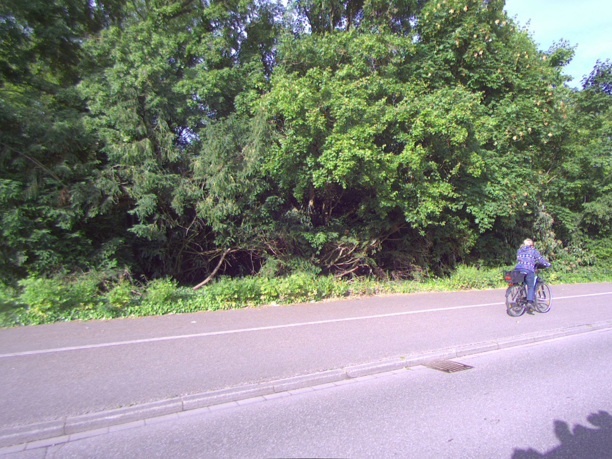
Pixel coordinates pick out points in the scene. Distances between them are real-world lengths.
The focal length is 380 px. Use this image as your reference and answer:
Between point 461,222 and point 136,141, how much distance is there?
35.5 feet

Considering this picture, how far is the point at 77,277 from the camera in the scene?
7.36 metres

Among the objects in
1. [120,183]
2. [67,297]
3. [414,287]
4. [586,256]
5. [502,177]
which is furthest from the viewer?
[586,256]

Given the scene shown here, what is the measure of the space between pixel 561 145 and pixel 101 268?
19968mm

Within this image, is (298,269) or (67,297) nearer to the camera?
(67,297)

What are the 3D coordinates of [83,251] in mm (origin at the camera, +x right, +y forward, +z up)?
(-5069, 8649, -487)

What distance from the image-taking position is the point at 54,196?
26.7ft

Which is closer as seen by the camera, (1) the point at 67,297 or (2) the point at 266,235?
(1) the point at 67,297

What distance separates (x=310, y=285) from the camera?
375 inches

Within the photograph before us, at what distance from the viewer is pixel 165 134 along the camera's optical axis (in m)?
9.60

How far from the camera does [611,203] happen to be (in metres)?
16.1

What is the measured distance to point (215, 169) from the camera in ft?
27.4

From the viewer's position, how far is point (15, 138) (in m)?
7.92

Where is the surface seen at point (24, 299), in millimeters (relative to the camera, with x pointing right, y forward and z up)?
(-5198, 7031, -1241)

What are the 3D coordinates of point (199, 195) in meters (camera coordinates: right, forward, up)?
(-2.54, 9.07, 0.79)

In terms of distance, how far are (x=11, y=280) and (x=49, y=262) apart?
2.34 ft

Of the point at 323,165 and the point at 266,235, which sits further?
the point at 266,235

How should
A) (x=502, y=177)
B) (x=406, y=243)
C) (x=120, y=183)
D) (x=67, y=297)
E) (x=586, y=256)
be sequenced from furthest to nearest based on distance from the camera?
(x=586, y=256), (x=406, y=243), (x=502, y=177), (x=120, y=183), (x=67, y=297)

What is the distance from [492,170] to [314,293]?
7.43m

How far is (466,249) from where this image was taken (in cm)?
1558

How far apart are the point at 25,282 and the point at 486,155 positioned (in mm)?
13188

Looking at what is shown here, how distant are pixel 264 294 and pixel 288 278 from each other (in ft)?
2.29

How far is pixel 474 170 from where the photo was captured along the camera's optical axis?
10803 mm
